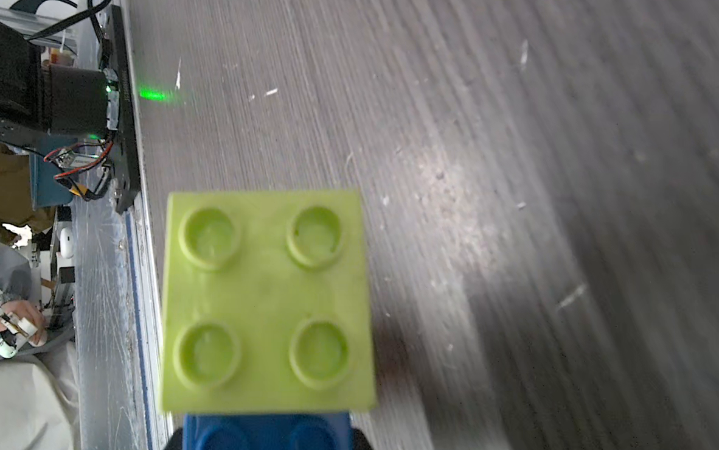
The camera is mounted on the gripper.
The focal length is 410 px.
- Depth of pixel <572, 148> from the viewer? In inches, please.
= 3.6
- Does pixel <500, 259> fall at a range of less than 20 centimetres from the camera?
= yes
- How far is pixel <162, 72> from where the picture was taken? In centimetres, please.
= 29.1
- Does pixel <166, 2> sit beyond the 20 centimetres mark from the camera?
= yes
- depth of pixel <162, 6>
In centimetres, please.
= 28.6
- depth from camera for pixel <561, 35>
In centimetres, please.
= 9.2
